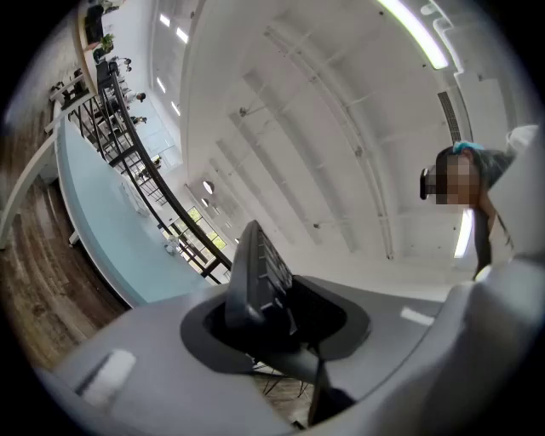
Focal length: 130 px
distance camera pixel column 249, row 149 374.6 cm or so.
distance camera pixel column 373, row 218 241.2 cm or so.
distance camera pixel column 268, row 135 304.8 cm or so.
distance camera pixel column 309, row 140 242.0 cm or so.
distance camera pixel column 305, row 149 261.9 cm or so.
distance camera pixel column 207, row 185 400.5 cm or so.
